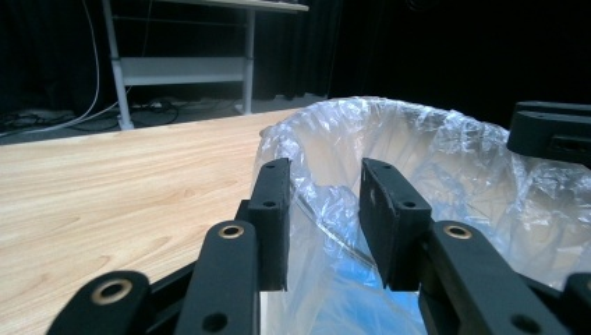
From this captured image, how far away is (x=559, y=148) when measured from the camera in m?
0.162

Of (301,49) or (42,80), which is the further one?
(301,49)

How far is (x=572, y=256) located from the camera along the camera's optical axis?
0.565 ft

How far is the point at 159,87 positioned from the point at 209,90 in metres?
0.334

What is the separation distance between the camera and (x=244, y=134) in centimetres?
48.1

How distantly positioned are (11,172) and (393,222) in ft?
1.389

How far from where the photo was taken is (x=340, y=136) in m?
0.191

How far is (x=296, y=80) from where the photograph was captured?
2.453 metres

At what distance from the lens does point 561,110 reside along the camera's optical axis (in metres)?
0.170

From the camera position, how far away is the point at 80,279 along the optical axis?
23.8 cm

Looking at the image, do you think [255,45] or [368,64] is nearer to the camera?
[368,64]

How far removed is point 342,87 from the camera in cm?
157.5

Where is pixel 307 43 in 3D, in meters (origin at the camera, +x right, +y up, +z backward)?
(0.089, 0.964, -2.348)

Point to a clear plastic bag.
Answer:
[446, 147]

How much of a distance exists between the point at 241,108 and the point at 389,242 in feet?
6.777

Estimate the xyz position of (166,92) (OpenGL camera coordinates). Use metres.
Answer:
(-0.872, 0.507, -2.034)

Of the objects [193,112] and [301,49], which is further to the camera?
[301,49]

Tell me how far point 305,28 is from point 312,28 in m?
0.067
